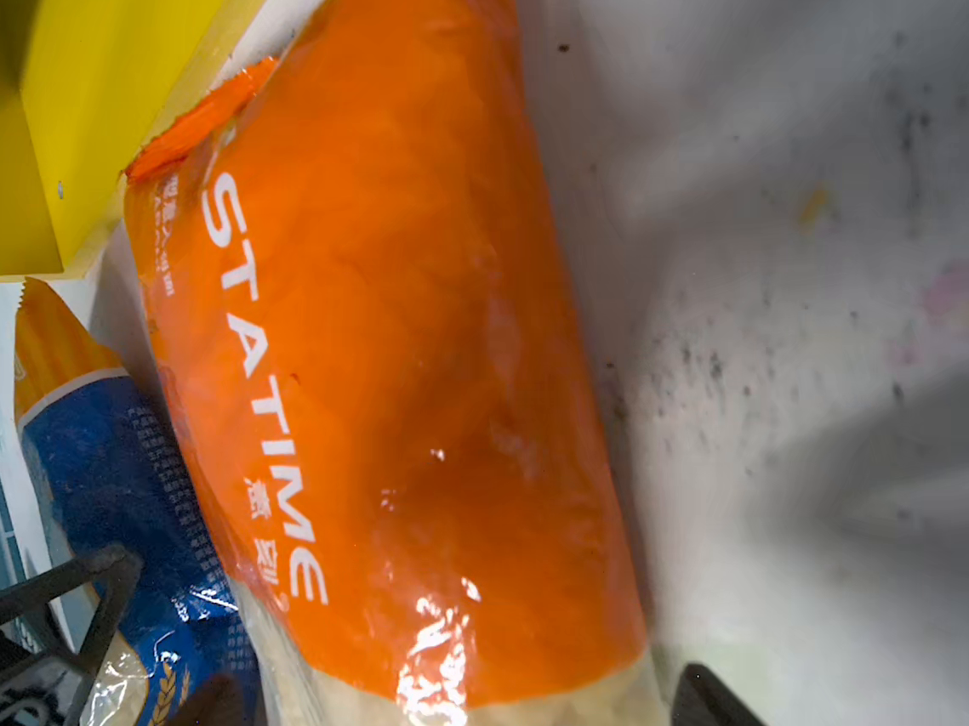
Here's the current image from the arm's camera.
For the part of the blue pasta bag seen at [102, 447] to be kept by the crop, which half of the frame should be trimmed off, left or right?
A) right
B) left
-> A) right
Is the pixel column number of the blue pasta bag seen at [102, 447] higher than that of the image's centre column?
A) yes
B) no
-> B) no
